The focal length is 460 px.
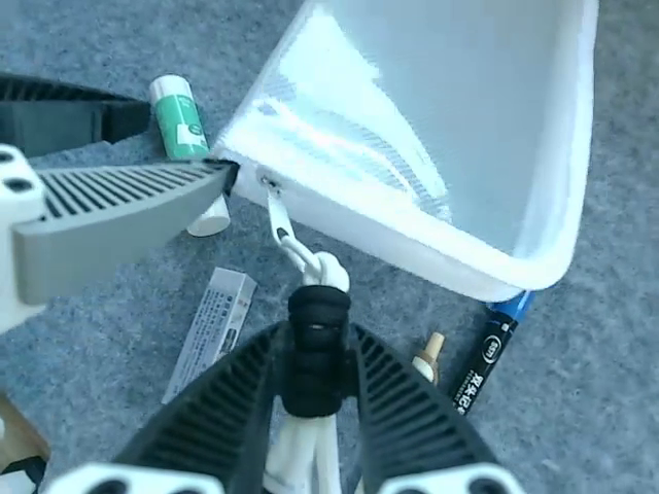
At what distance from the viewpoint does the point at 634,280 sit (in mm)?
206

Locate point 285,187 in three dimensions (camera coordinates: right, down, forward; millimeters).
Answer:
(-18, -19, 150)

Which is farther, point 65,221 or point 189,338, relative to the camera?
point 189,338

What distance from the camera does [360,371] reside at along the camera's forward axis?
10.6cm

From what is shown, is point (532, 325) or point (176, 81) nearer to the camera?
point (532, 325)

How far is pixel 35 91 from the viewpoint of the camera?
0.469ft

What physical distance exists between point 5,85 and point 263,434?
0.127m

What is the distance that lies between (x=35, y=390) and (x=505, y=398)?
0.201 meters

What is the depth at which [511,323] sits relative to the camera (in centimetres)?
19.4

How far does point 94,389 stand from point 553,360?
0.647 feet

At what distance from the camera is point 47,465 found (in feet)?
0.630

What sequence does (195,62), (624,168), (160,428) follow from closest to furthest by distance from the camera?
(160,428) → (624,168) → (195,62)

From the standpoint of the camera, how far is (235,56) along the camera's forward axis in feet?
0.825

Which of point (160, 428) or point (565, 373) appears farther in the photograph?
point (565, 373)

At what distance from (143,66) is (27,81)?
0.395ft

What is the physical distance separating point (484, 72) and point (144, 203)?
19.2cm

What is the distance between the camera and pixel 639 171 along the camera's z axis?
0.221m

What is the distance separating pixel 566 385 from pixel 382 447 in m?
0.142

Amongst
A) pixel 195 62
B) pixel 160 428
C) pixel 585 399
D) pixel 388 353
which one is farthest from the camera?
pixel 195 62

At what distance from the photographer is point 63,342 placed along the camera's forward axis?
20.8 cm

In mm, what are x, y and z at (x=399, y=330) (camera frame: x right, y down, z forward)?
(26, 37, 203)

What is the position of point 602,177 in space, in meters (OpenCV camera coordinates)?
(0.124, -0.033, 0.221)

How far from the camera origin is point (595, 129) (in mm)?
229
